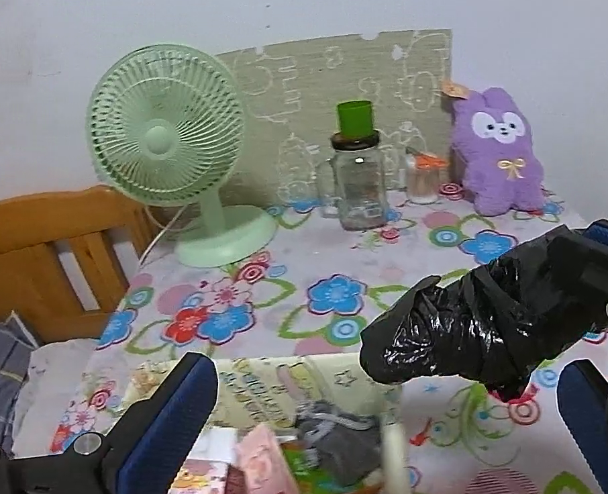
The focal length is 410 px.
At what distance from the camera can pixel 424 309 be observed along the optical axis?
0.455ft

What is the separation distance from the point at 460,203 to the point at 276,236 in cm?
30.4

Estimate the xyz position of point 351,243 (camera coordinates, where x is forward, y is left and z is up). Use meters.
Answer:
(0.591, -0.068, 0.004)

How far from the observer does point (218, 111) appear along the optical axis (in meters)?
0.47

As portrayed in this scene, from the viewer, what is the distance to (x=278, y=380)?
0.937 ft

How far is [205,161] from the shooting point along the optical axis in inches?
19.58

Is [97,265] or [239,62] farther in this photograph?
[97,265]

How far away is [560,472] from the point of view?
0.24 metres

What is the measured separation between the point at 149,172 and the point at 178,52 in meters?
0.15

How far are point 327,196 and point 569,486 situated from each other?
600 millimetres

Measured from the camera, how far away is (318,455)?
0.798 ft

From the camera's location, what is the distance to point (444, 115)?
663 millimetres

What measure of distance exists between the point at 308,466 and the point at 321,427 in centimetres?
3.0

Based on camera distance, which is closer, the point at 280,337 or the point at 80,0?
the point at 280,337

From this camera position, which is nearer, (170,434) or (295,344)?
(170,434)

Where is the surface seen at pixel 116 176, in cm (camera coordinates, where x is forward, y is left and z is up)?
(50.9, 25.5, 9.1)

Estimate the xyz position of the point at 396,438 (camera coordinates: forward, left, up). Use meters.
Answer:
(0.211, -0.049, -0.109)

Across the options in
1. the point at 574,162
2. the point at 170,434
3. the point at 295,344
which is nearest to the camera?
the point at 170,434

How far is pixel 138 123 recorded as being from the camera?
45.2 cm

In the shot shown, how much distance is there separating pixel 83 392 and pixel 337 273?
0.36m

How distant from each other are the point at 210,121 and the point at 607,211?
2.715 feet

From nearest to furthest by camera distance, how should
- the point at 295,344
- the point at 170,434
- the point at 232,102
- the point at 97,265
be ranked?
the point at 170,434
the point at 295,344
the point at 232,102
the point at 97,265

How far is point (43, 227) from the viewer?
75.1 centimetres
